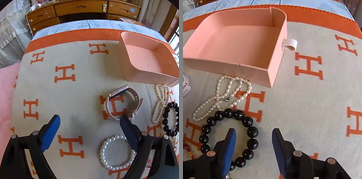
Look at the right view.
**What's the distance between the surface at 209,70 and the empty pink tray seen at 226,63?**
2.6in

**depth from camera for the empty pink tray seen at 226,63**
5.4in, roughly.

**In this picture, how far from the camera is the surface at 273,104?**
The camera is 6.4in from the surface at 273,104.

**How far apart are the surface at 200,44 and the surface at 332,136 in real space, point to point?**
Best guess: 11.5in.

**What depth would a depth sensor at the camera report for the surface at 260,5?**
Somewhere near 10.0in.

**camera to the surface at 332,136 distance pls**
5.5in, roughly.

